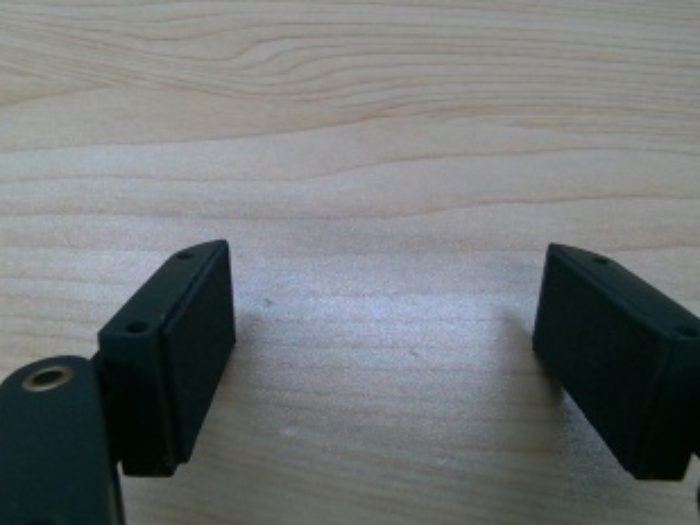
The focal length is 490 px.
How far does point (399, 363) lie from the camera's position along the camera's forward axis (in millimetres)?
103

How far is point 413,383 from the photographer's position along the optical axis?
3.99 inches

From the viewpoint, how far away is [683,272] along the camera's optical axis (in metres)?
0.12

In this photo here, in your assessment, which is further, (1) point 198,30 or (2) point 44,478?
(1) point 198,30

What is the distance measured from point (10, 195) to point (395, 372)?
10.4cm

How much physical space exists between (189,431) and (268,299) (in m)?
0.04

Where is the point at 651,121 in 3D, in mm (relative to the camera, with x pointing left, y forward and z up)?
(-84, 137, 40)

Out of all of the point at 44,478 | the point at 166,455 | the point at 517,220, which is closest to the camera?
the point at 44,478

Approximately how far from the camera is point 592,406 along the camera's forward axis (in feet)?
0.25

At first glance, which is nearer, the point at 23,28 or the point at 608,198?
the point at 608,198

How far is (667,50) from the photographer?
0.15 metres

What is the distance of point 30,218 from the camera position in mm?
119

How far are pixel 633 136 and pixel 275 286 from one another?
0.10 metres

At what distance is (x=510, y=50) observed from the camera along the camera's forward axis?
0.15m

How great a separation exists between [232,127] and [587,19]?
119mm

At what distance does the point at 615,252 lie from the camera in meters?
0.12

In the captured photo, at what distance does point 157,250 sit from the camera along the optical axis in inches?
4.52

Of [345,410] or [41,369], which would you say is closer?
[41,369]

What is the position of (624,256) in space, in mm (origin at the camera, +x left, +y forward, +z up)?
(-65, 116, 1)

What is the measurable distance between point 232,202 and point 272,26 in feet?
0.22

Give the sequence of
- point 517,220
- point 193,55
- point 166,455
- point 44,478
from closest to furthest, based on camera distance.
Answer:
1. point 44,478
2. point 166,455
3. point 517,220
4. point 193,55

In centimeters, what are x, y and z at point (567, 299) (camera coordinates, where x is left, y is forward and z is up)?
(-3.6, 8.3, -0.6)
